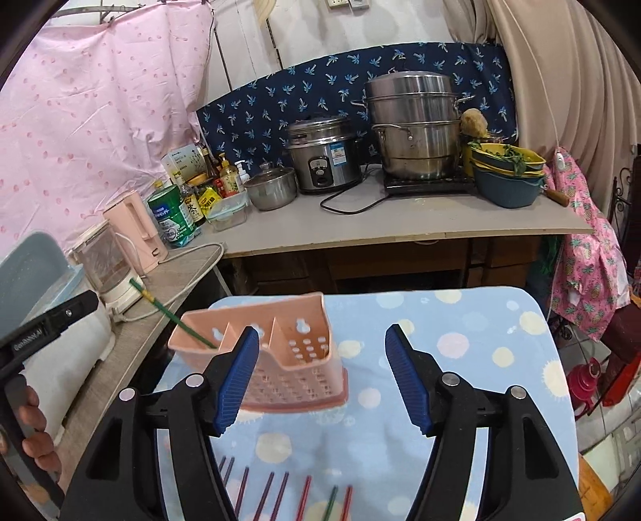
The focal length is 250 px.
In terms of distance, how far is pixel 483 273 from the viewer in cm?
67.7

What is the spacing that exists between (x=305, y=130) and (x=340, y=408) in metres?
0.76

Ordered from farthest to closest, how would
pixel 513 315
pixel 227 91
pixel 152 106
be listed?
1. pixel 227 91
2. pixel 152 106
3. pixel 513 315

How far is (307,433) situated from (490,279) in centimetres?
71.0

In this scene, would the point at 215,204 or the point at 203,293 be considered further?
the point at 215,204

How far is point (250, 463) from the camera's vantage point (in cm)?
23.5

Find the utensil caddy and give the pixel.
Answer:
[281, 353]

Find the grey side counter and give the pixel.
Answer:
[160,313]

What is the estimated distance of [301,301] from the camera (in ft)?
0.86

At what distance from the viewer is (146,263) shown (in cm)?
61.8

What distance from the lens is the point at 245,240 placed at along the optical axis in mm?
685

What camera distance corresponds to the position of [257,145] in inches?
41.45

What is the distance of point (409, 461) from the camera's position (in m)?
0.20

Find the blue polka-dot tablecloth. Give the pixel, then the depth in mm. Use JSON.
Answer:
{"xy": [461, 361], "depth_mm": 285}

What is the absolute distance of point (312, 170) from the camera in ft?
2.53

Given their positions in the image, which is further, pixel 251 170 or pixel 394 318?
pixel 251 170

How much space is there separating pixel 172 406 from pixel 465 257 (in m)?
0.76

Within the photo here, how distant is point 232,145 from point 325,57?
2.003 feet

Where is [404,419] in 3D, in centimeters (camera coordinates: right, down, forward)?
(9.8, 17.9, 24.8)

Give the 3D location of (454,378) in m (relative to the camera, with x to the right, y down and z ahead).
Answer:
(0.046, 0.038, 0.071)
